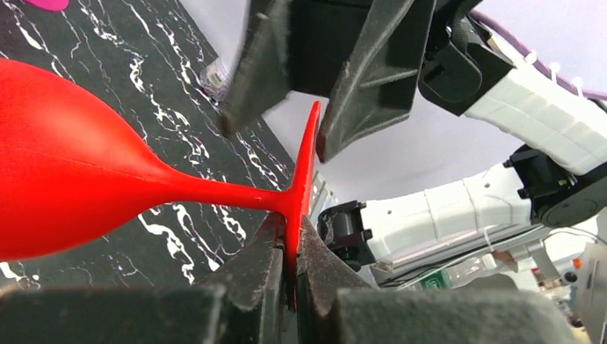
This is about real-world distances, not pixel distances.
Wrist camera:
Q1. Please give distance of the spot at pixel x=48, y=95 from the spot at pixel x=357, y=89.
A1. 112 mm

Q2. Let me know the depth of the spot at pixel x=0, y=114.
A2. 115 mm

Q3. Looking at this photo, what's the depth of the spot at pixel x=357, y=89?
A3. 155 mm

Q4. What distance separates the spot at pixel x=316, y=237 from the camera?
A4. 112 mm

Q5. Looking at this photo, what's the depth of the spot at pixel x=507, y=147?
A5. 717 mm

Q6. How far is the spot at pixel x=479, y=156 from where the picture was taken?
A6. 734 mm

